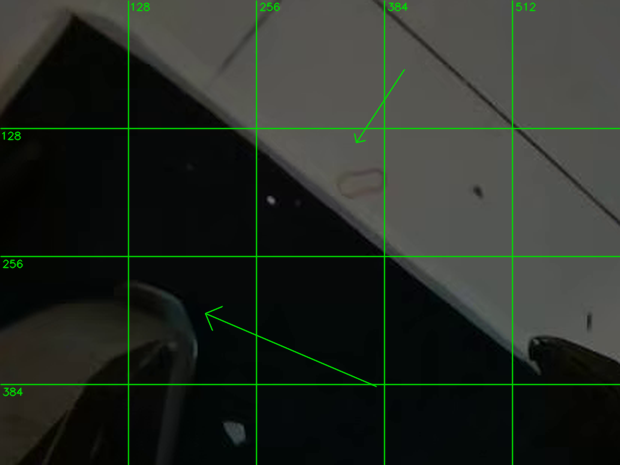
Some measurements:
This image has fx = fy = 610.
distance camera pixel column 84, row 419 3.2 inches
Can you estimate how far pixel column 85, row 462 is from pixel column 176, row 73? 19.3 inches
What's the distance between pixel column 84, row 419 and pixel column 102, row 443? 0.3 inches
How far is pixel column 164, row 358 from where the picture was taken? 4.3 inches
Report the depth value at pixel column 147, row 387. 3.7 inches
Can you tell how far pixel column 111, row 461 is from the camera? 3.0 inches
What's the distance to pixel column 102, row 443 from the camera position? 3.0 inches
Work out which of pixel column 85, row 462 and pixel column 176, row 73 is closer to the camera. pixel column 85, row 462
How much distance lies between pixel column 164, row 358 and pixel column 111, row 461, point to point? 1.4 inches
